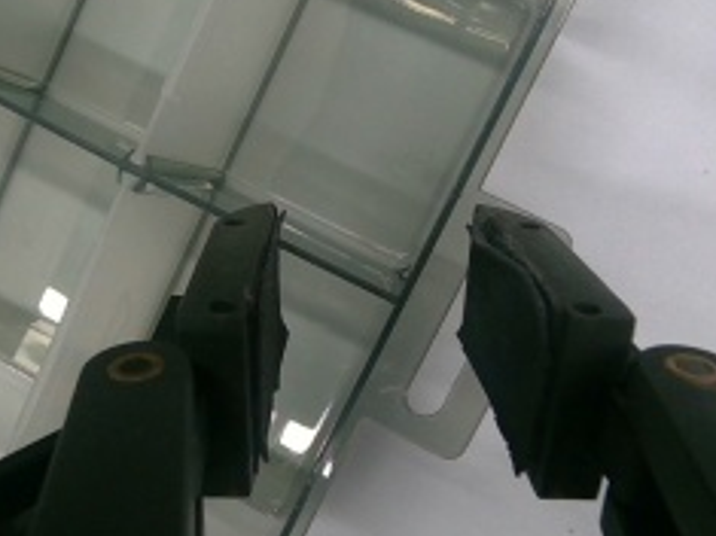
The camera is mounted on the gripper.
Relative to the camera, the spot at pixel 312,440 sits at a depth of 14.5 cm.
The distance between the camera and the spot at pixel 574,531 comes out to 14.2 cm.
The spot at pixel 272,98 has a depth from the camera of 14.3 cm.
